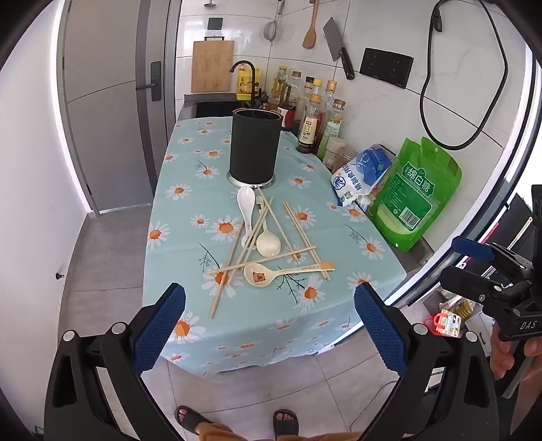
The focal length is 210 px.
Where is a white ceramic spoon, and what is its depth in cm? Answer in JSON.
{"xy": [268, 242], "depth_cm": 34.7}
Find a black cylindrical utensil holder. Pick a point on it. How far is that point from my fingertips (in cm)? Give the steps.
Where the fingertips would meet: pixel (271, 281), depth ≈ 13.1 cm
Black cylindrical utensil holder: pixel (254, 127), depth ≈ 37.0 cm
Ahead = object depth - fingertip depth = 37.0 - 13.1 = 23.9 cm
Right of the fingertips ≈ -3.3 cm
Down from the fingertips ≈ -22.5 cm
Total distance = sqrt(ahead^2 + right^2 + down^2) = sqrt(23.9^2 + (-3.3)^2 + (-22.5)^2) = 33.0 cm
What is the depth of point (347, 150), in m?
0.51
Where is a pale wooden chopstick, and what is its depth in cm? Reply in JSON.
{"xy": [296, 251], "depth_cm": 34.6}
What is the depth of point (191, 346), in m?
0.25
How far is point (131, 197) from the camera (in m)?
1.46
